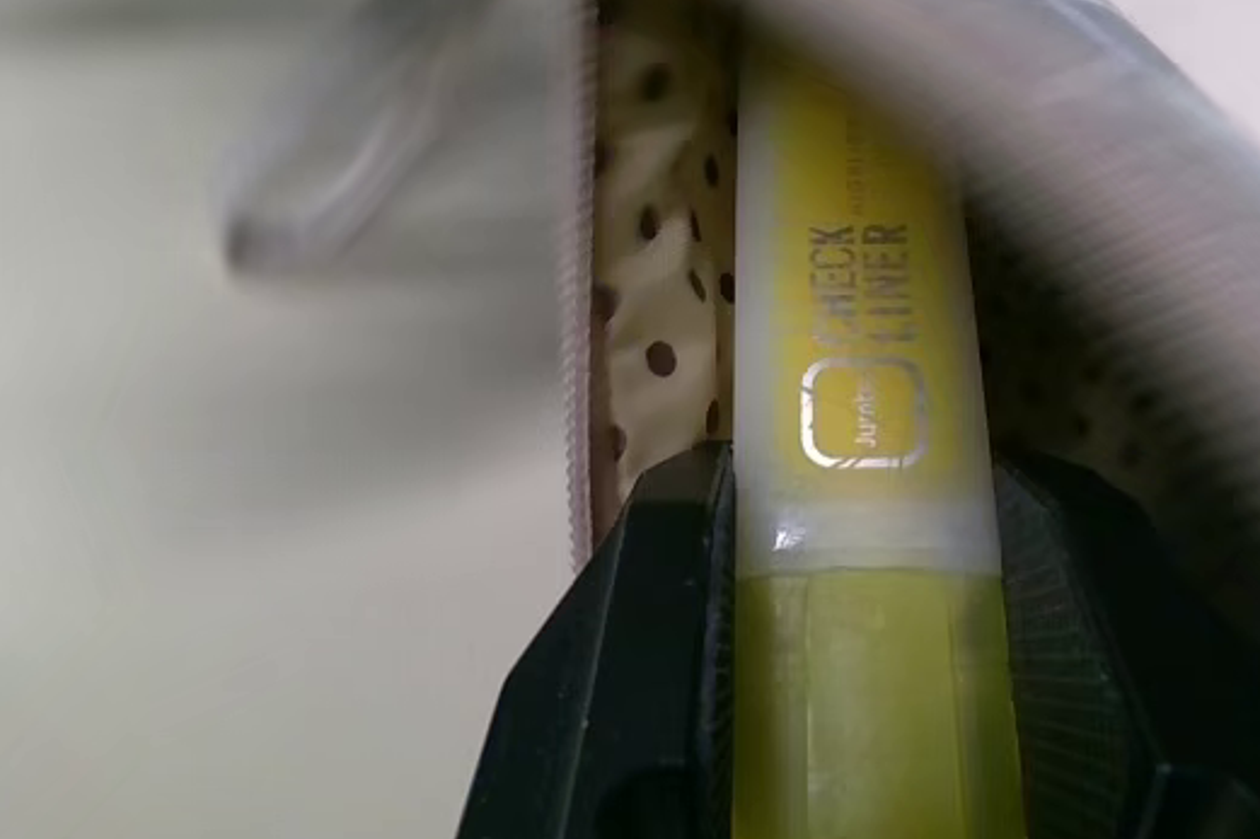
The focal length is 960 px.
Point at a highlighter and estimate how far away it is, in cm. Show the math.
Pixel: (845, 557)
Edges: (738, 513), (995, 513)
Apparent size = 995 − 738 = 257 px
Physical size ≈ 2.3 cm
Distance from the camera = focal length × physical size / apparent size = 960 × 2.3 / 257 = 8.6 cm
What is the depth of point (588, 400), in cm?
9.9
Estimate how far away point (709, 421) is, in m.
0.10
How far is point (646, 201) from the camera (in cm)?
10.1
